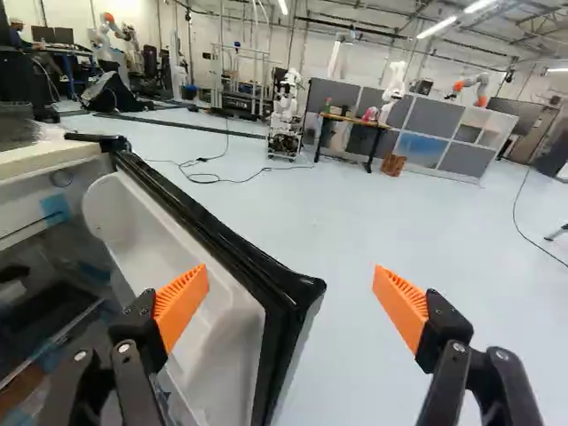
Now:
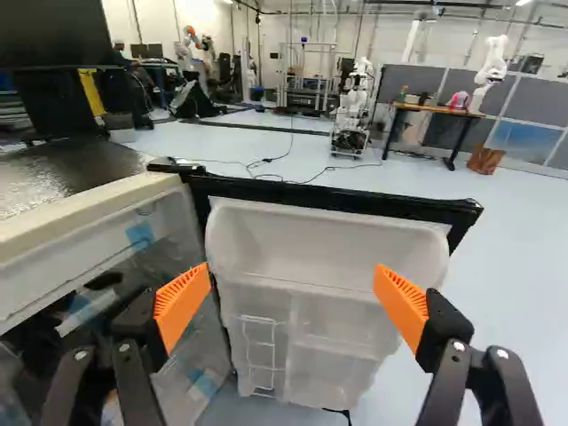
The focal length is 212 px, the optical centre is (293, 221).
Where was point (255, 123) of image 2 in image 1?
[187, 122]
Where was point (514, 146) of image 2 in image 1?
[413, 153]
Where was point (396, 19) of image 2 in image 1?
[322, 37]
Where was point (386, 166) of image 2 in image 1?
[317, 168]
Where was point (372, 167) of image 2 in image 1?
[305, 169]
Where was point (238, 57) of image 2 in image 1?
[166, 52]
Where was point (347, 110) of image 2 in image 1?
[280, 115]
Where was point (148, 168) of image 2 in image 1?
[66, 137]
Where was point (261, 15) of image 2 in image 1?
[191, 13]
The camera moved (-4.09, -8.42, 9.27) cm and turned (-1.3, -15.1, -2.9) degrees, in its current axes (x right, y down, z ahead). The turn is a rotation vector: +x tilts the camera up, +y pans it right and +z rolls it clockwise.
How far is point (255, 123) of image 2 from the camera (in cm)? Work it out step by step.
Same point in image 1: (187, 122)
Lens distortion: small
Corrected for the turn = (187, 122) rotated by (1.3, 15.1, 2.9) degrees = (254, 121)
Shift in y = 121 - 123 = -2 px, too small to triangulate
Estimated depth ~ 469.9 cm
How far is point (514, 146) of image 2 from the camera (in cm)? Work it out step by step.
Same point in image 1: (413, 153)
Lens distortion: too large to triangulate
Estimated depth ~ 300.2 cm
